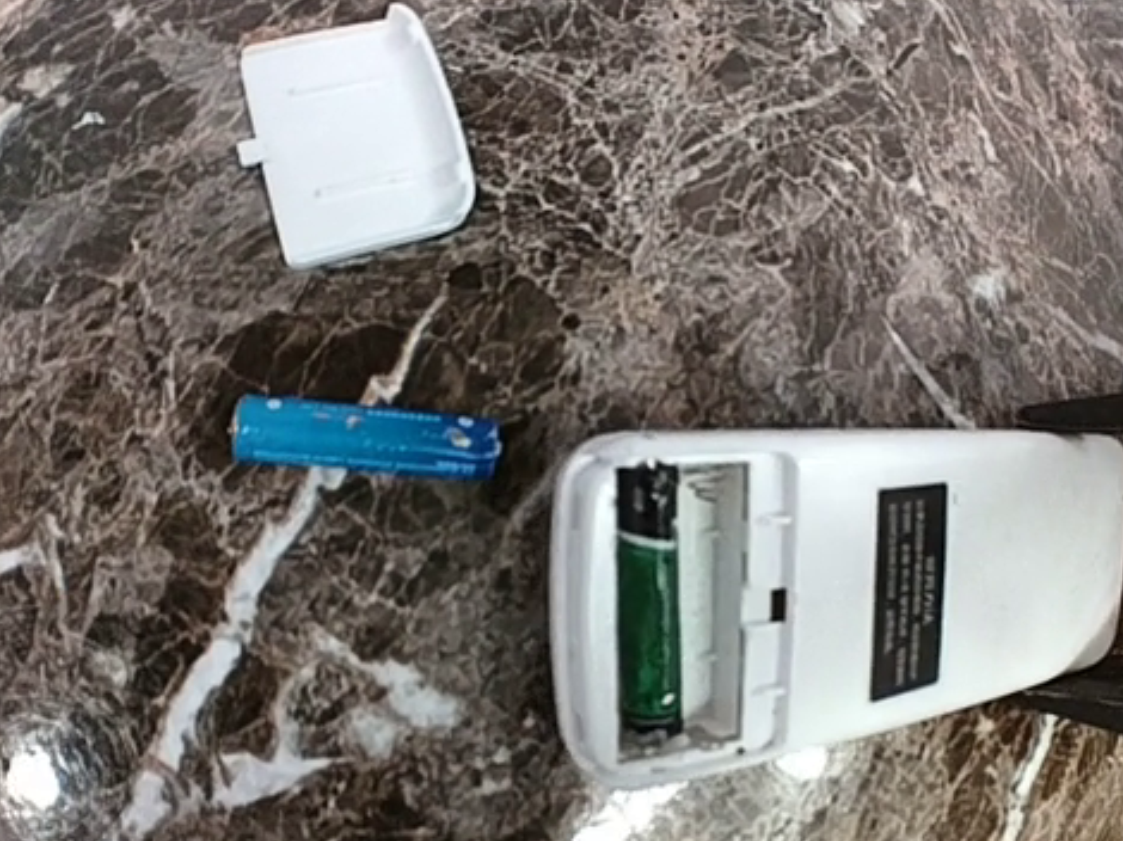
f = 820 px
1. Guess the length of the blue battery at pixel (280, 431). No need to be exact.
42 mm
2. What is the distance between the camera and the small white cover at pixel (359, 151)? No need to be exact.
135 mm
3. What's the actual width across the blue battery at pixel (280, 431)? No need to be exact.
10 mm
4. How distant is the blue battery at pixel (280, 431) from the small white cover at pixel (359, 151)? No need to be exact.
55 mm
